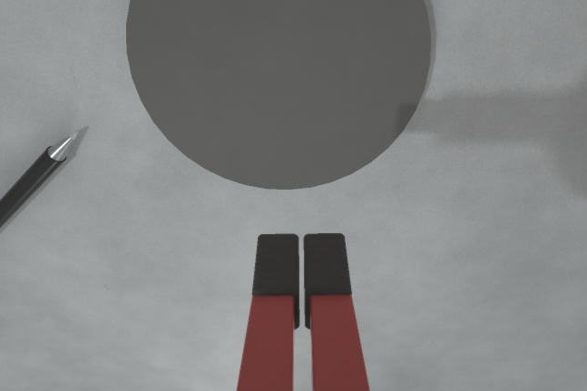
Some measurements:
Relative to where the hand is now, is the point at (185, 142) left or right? left
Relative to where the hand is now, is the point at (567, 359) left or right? right
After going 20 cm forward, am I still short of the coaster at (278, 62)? nope
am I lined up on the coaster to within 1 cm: nope
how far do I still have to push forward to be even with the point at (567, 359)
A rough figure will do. approximately 6 cm
